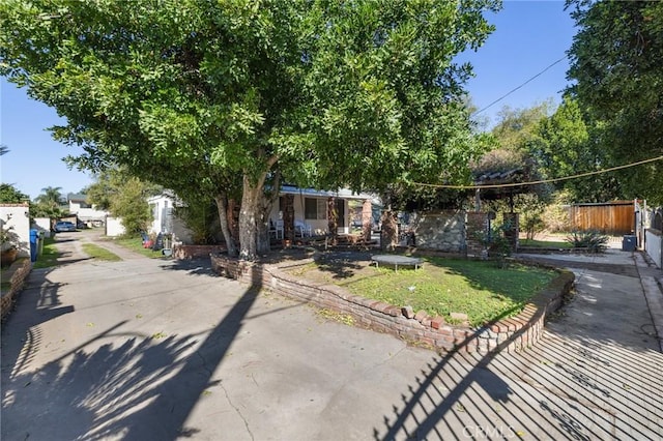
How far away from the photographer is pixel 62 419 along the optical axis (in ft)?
9.51

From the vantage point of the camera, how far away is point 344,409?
3047 mm

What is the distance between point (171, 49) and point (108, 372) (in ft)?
19.6

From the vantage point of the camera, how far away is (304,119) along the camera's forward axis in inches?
233

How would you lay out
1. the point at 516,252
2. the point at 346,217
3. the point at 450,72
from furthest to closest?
the point at 346,217 → the point at 516,252 → the point at 450,72

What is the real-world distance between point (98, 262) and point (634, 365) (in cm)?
1584

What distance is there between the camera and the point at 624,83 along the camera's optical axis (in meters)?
4.67

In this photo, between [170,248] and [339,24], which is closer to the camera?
[339,24]

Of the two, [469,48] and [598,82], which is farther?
[469,48]

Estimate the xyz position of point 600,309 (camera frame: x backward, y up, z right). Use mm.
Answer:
(-6133, -1750, 5310)

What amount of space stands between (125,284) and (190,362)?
5878mm

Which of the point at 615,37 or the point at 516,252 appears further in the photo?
the point at 516,252

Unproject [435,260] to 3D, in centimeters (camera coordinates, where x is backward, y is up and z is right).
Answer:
(-996, -128, 334)

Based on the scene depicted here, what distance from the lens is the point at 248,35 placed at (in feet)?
17.1

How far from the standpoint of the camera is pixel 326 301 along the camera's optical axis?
5.94m

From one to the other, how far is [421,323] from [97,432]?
3.81 m

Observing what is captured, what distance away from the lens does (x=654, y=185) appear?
7.14 metres

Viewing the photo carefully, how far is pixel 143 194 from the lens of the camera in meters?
21.0

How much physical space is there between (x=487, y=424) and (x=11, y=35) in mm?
8967

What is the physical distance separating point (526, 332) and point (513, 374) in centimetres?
90

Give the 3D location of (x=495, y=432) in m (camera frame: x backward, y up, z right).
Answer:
(-2.72, -1.86, 1.44)

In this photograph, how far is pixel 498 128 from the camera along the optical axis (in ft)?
116

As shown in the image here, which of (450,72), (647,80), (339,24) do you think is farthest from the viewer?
(450,72)
